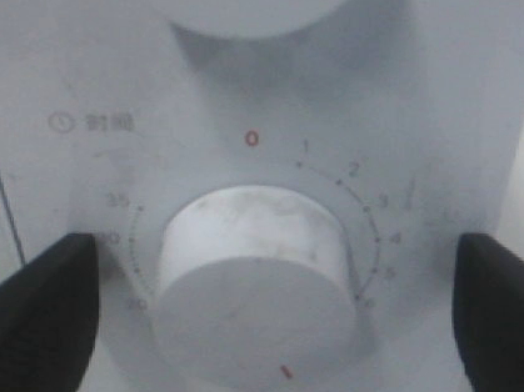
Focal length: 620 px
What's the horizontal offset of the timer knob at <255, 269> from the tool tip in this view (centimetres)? 0.4 cm to the left
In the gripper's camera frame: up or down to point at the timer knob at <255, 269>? up
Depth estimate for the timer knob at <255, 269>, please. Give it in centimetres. 10.3 cm
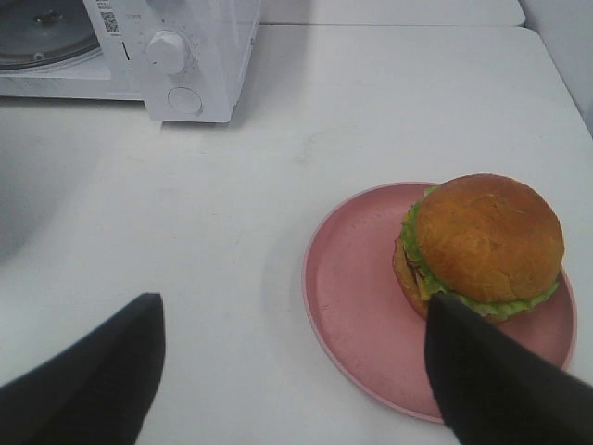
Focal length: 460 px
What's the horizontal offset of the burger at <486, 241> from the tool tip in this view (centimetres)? 13.3 cm to the right
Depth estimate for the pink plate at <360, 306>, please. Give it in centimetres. 38.4 cm
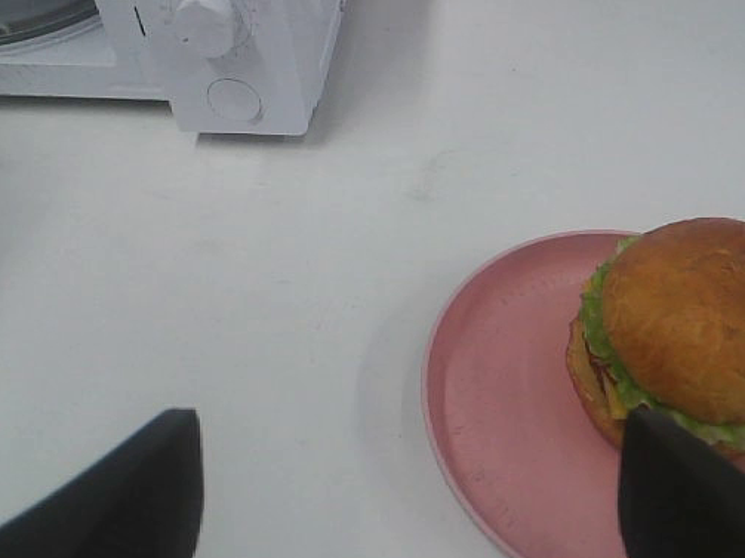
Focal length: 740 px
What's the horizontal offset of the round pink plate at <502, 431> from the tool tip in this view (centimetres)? 5.1 cm to the right
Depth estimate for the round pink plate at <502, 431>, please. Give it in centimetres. 38.4 cm
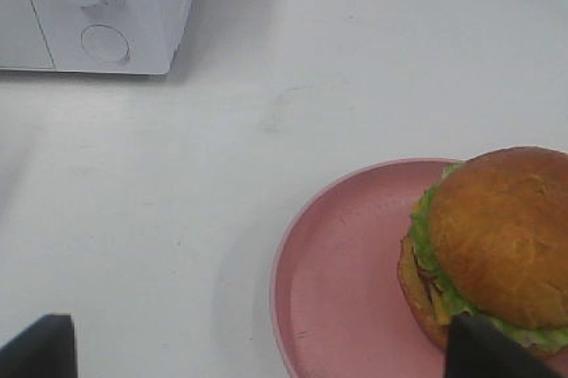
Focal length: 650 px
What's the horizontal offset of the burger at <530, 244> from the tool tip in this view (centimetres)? 13.2 cm to the right
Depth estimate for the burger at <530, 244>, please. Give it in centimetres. 31.4 cm
